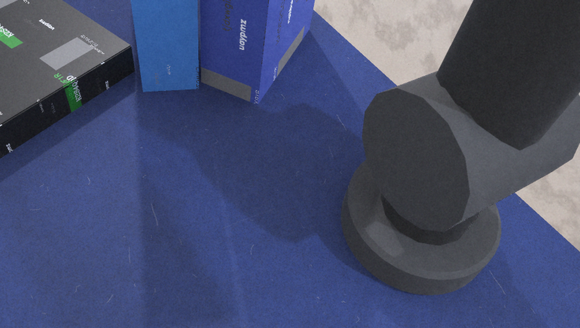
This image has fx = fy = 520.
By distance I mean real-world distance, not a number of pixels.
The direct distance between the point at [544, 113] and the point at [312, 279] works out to 204 mm.
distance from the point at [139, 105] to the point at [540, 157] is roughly 340 mm
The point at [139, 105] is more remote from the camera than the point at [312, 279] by 85 mm.
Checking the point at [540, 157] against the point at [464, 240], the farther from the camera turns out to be the point at [464, 240].
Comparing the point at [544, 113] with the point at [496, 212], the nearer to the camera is the point at [544, 113].
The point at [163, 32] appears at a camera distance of 443 mm.
